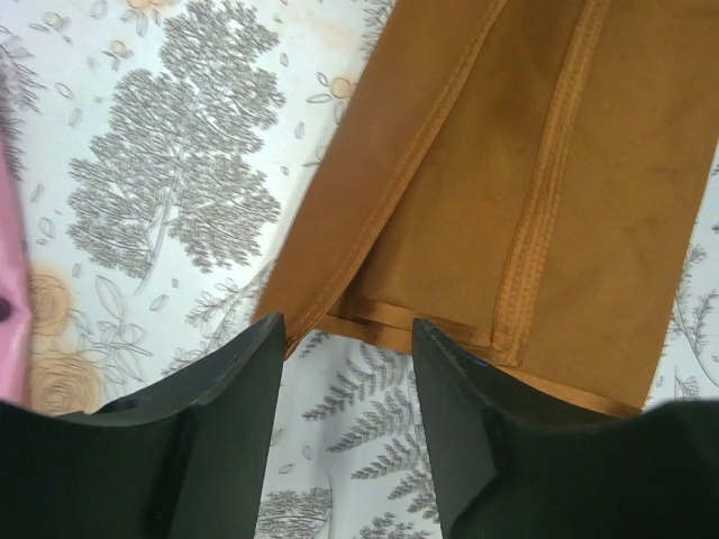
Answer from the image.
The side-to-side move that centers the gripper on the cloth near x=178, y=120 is 7.6 cm left.
